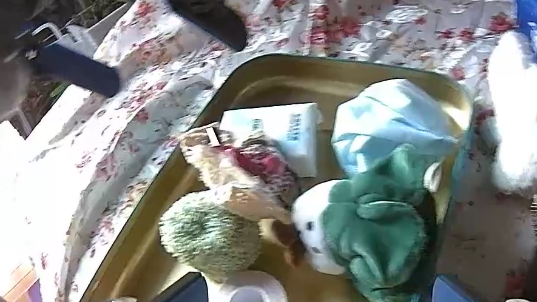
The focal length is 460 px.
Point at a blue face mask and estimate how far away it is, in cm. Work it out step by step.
Location: (385, 122)
Endpoints: (332, 133), (449, 115)
Size in the image = √((449 - 332)² + (133 - 115)²) = 118 px
True size ≈ 8.1 cm
Distance from the camera = focal length · true size / size in the image = 460 · 8.1 / 118 = 31.6 cm
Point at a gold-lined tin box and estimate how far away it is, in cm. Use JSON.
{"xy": [263, 73], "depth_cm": 39.2}
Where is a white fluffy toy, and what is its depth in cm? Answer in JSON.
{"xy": [524, 128], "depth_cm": 26.0}
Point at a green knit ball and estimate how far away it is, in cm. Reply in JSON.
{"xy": [209, 234], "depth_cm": 25.3}
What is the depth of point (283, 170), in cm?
28.9
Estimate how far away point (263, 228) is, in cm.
30.8
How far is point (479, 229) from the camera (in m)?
0.284
